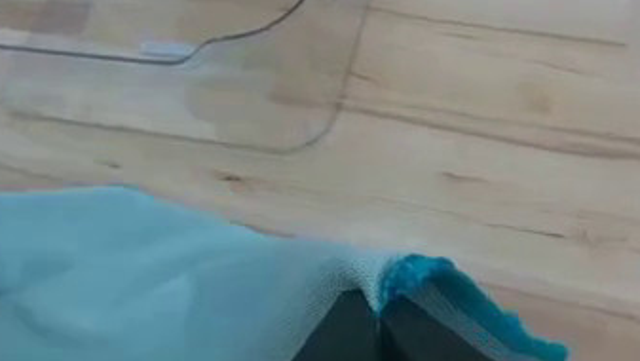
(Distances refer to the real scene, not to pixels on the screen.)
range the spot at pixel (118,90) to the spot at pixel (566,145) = 0.265 meters
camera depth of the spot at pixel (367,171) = 0.327 meters
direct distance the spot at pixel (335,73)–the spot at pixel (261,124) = 0.053 meters
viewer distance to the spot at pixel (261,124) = 0.355 meters
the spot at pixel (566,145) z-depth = 0.313 meters
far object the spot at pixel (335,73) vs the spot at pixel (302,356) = The spot at pixel (335,73)
